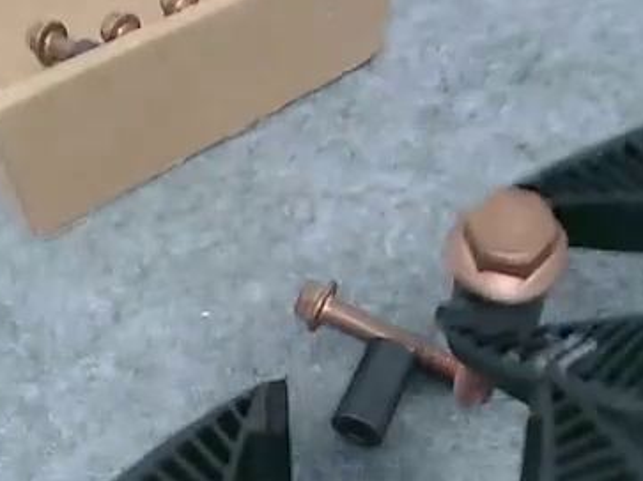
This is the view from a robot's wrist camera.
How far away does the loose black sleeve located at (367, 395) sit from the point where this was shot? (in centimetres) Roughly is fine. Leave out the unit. 26
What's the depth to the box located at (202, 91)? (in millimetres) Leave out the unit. 329
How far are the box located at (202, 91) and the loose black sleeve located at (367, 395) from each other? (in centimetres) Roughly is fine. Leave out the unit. 15
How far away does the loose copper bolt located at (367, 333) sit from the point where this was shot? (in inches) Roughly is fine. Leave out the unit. 11
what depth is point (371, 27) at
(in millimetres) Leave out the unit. 372
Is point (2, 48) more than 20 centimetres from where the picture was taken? yes
